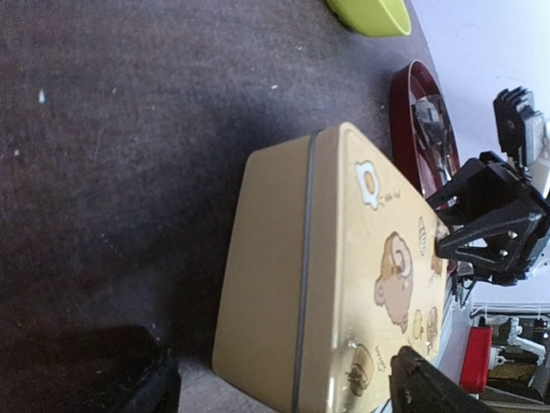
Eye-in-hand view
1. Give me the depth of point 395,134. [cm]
27.2 centimeters.
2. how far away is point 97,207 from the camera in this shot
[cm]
8.7 centimeters.
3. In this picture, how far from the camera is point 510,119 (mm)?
148 millimeters.
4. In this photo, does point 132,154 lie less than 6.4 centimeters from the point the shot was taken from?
No.
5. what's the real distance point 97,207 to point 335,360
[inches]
3.7 inches.
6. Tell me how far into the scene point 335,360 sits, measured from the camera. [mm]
81 millimeters.
